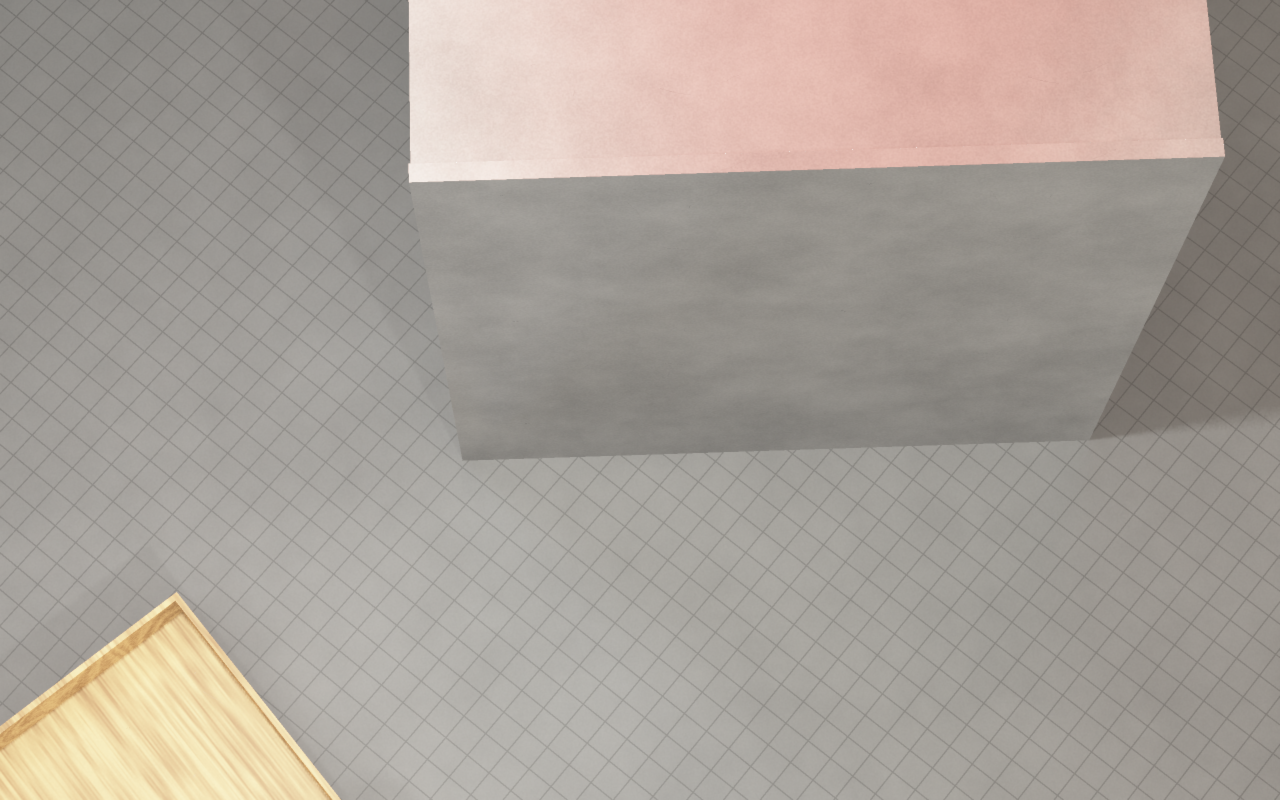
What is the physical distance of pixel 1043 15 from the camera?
3.031 feet

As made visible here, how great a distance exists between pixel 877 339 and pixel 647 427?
0.126m

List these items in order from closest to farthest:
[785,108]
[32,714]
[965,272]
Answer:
[785,108]
[965,272]
[32,714]

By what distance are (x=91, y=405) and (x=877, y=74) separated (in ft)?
1.360

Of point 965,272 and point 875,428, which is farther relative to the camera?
point 875,428

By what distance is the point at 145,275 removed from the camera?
120.5 centimetres

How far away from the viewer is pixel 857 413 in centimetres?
113.9

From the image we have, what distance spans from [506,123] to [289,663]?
1.056 ft

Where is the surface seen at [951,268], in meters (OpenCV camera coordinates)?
(0.106, -0.045, 0.992)

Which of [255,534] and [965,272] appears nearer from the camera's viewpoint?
[965,272]

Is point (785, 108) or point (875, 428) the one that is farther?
point (875, 428)

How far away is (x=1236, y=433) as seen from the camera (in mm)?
1183

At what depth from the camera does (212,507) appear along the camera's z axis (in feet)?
3.850

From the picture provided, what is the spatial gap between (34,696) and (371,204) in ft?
0.800

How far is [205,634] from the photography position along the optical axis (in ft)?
3.725

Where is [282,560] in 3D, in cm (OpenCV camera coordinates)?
(-14.3, 6.4, 116.6)

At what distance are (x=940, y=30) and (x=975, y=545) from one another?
0.304 m

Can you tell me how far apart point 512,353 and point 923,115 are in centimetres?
21.1

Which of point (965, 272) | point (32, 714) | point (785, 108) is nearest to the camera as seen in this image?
point (785, 108)

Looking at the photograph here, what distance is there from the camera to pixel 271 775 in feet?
3.726

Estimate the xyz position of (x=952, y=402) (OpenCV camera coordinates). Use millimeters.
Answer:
(121, 1, 1130)

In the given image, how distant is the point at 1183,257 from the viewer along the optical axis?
1.207 meters

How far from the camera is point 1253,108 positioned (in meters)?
1.229
